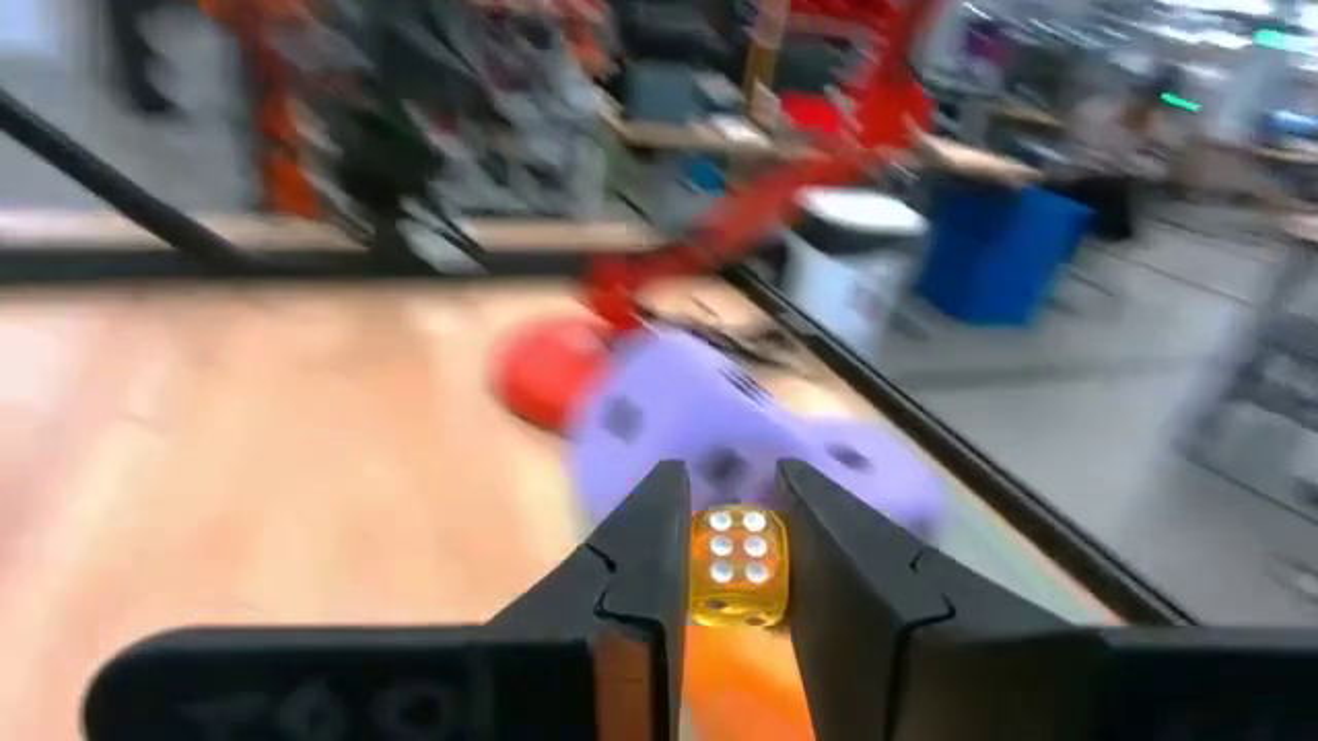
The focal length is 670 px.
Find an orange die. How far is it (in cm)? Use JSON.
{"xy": [736, 567], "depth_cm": 9.1}
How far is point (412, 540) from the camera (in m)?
0.345
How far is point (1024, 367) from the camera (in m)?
2.586
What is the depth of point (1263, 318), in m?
1.986
